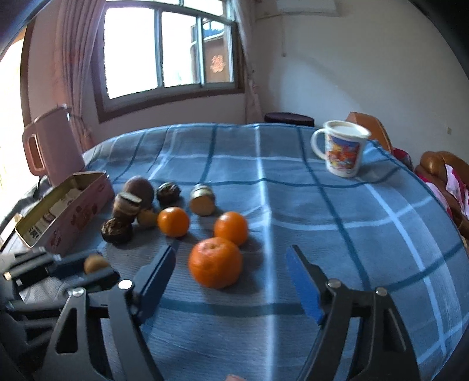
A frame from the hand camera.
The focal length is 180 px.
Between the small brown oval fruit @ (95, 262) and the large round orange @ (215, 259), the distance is 10.3 centimeters.
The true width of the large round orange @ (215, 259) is 4.6 centimeters.
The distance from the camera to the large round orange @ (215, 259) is 13.7 centimeters.
